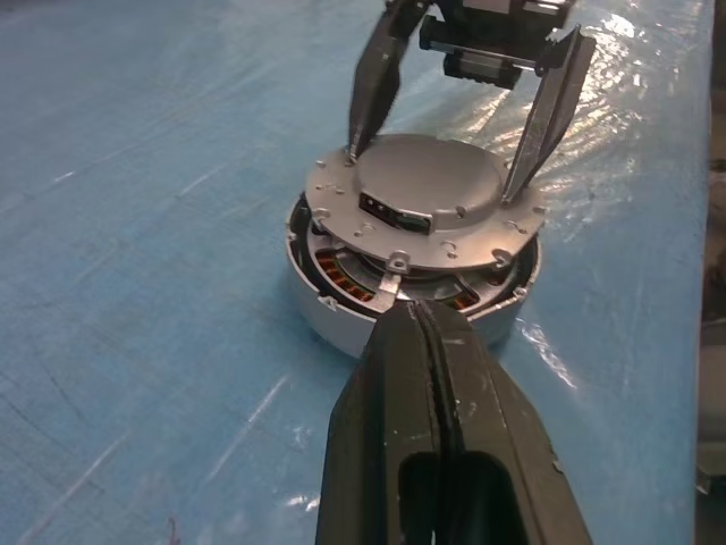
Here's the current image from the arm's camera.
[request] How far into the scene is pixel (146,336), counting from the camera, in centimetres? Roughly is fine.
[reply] Its depth is about 17 cm.
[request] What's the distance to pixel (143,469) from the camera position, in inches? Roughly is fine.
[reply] The camera is 5 in from pixel (143,469).
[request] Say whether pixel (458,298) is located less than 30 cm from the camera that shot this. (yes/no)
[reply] yes
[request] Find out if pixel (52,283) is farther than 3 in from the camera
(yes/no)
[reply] yes
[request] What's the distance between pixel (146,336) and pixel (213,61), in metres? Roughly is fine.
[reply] It's about 0.25 m.
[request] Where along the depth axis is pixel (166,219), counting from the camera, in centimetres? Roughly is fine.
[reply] Close to 21 cm.
